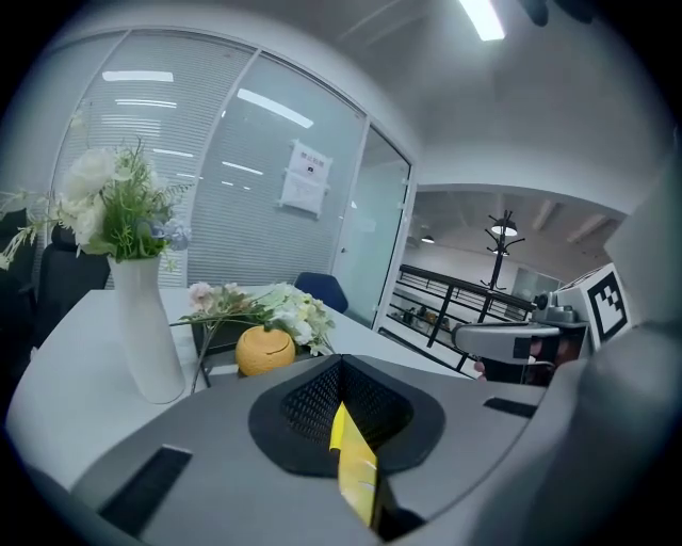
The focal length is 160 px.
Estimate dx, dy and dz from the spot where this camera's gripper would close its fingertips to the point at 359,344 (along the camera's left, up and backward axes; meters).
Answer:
(-0.053, -0.168, -0.376)

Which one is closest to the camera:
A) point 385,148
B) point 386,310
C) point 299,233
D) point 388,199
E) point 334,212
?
point 299,233

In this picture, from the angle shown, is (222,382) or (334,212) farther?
(334,212)

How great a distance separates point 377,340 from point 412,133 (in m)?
2.582

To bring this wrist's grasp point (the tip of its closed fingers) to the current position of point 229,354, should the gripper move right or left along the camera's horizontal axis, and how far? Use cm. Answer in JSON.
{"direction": "left", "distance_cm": 20.7}

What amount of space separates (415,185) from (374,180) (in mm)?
564

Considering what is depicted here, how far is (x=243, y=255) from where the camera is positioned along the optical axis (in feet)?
3.079

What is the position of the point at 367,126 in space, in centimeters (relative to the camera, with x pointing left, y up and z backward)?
(-25.8, 144.5, -121.4)

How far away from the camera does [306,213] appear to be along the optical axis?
3.758 ft

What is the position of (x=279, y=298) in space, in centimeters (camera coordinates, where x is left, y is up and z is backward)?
(11.8, -4.4, -30.1)

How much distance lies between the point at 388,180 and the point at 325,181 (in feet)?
4.041

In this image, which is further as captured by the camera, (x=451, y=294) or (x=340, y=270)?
(x=340, y=270)

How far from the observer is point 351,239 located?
2315mm

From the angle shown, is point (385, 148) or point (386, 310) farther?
point (386, 310)

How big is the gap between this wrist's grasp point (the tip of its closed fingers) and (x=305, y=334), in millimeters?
205

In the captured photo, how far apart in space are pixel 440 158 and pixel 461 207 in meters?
1.714

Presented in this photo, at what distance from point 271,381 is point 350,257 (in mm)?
2312

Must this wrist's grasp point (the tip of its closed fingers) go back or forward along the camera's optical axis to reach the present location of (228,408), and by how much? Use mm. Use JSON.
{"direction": "back", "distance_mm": 70}

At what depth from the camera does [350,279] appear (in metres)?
2.366

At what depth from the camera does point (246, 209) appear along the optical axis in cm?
87.6

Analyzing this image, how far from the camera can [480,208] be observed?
101.36 inches

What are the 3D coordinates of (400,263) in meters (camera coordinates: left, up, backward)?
(-0.790, 0.152, -2.047)

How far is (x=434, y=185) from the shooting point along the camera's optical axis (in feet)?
5.991

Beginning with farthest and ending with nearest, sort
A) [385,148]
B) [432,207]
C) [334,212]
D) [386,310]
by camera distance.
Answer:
[432,207], [386,310], [385,148], [334,212]

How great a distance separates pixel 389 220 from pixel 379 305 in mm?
1148

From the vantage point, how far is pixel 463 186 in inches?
62.52

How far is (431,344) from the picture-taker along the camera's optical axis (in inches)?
70.31
